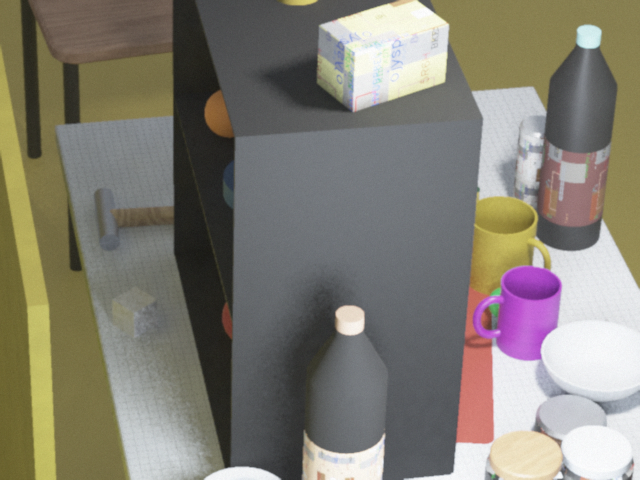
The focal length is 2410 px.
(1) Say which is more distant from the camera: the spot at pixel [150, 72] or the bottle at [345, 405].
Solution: spot at pixel [150, 72]
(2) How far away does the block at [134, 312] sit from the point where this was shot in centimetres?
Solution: 299
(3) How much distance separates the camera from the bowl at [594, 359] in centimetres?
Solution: 300
